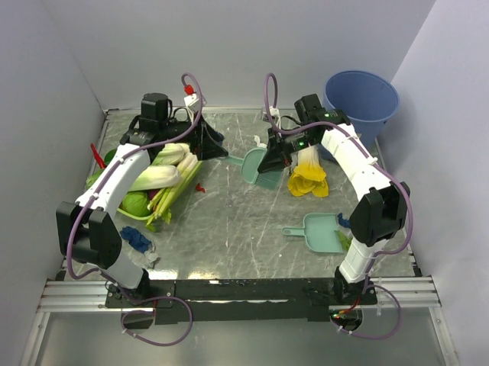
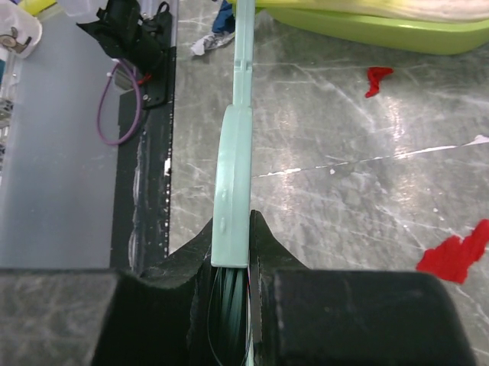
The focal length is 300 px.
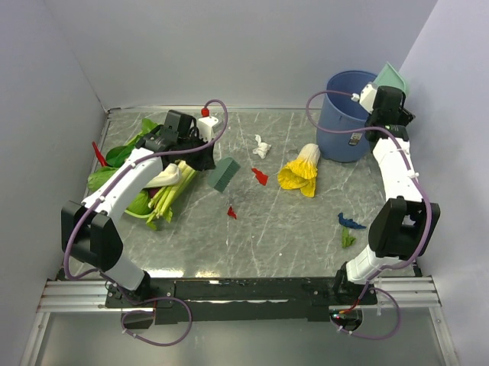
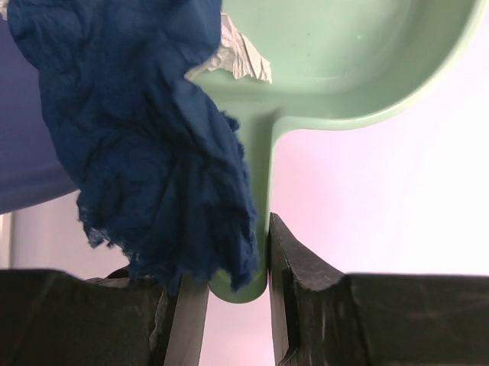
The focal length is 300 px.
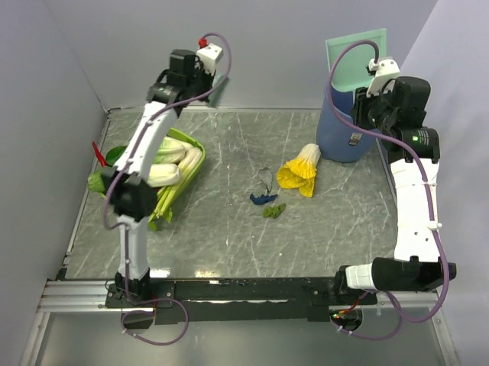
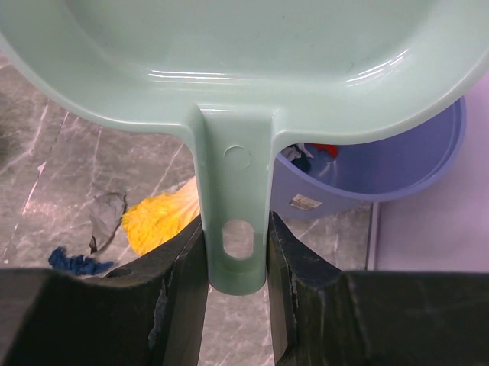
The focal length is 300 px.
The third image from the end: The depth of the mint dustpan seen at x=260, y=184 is 0.11 m.
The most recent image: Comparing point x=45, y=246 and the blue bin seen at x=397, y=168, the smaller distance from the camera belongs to the blue bin seen at x=397, y=168.
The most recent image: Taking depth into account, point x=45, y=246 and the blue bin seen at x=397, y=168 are 0.54 m apart.
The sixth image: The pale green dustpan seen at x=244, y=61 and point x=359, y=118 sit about 0.05 m from each other.
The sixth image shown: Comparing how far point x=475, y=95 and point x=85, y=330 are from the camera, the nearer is point x=85, y=330.
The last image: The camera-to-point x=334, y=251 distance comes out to 0.54 m.
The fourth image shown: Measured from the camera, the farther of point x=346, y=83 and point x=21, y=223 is point x=21, y=223.
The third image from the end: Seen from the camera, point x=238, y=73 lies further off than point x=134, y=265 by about 0.04 m.
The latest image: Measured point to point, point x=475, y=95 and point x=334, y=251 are 0.32 m apart.
